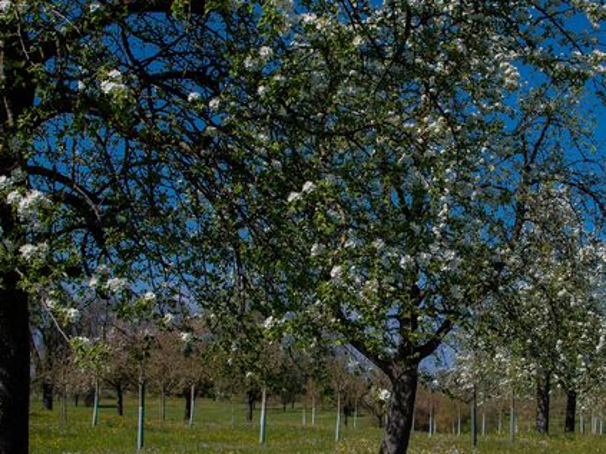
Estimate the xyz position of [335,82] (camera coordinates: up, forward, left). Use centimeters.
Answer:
(140, 809, -33)

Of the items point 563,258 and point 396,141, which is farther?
point 563,258

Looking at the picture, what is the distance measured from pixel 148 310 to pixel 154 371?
3729 centimetres

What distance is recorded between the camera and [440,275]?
29.2 feet

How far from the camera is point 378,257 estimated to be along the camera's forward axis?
302 inches

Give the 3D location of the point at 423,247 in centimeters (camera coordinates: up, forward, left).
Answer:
(-21, 849, -124)

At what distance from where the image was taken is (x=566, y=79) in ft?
27.4

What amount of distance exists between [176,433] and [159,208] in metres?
35.1

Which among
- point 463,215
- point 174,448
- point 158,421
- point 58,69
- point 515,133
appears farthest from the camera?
point 158,421

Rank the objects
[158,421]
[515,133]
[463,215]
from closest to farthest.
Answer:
[463,215]
[515,133]
[158,421]

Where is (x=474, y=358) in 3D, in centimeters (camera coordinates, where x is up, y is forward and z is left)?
(-474, 2935, -616)

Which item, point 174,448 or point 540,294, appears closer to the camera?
point 540,294

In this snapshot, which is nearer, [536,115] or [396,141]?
[396,141]

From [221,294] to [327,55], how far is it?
3027 millimetres

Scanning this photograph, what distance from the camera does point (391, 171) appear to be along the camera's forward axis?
808 cm

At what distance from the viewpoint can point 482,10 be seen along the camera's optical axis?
8561 mm

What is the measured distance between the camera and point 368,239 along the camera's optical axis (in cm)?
801

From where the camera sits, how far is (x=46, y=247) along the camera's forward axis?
635 centimetres

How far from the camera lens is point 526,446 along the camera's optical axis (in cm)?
3182

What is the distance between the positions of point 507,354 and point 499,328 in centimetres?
1231

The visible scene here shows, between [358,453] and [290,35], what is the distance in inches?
719

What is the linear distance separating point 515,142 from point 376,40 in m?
8.55

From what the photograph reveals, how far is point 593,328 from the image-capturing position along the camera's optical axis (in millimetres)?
20153
